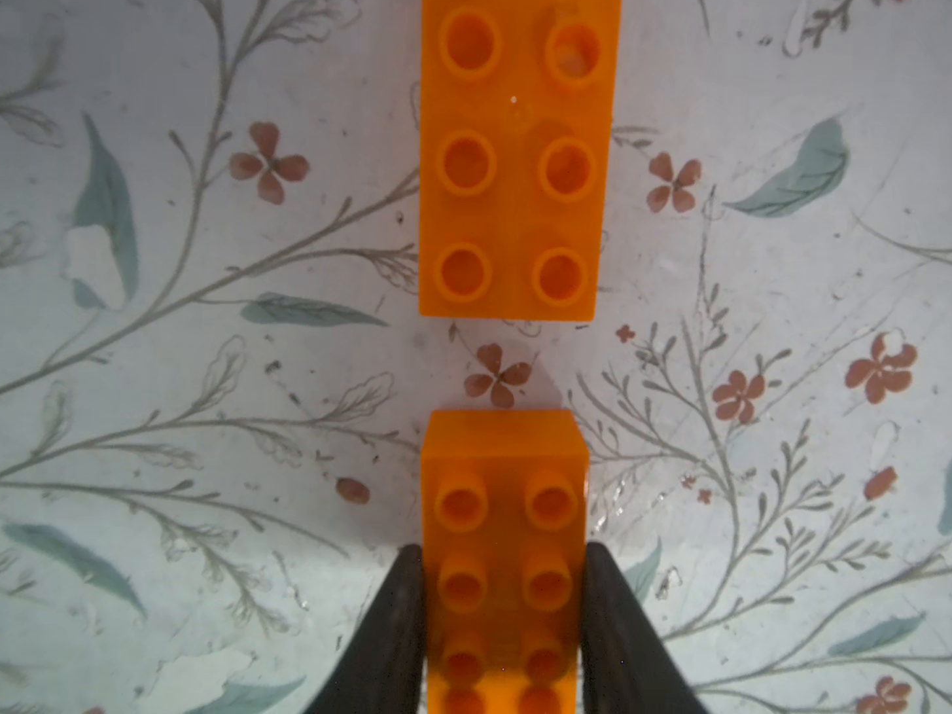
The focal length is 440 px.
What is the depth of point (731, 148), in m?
0.092
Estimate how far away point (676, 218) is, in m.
0.094
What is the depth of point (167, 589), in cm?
10.3
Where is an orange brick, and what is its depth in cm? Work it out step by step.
Pixel: (502, 461)
Edges: (423, 562), (583, 562)
Apparent span = 583 - 423 = 160 px
True span ≈ 3.0 cm
Distance = focal length · true span / apparent span = 440 · 3.0 / 160 = 8.2 cm
